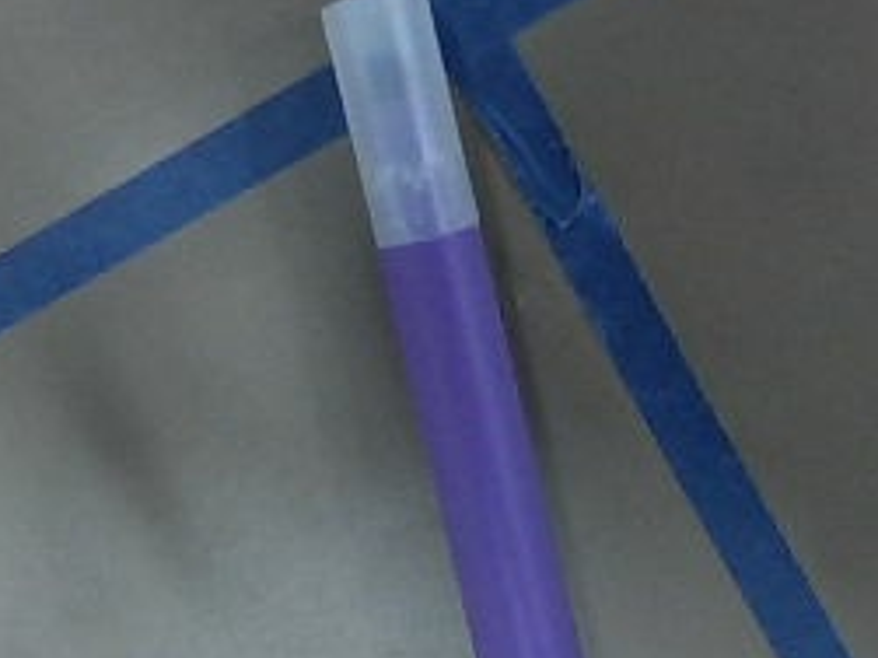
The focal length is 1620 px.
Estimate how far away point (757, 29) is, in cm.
23.8
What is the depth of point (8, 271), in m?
0.242
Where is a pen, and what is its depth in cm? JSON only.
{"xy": [386, 54], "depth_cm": 22.7}
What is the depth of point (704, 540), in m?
0.249
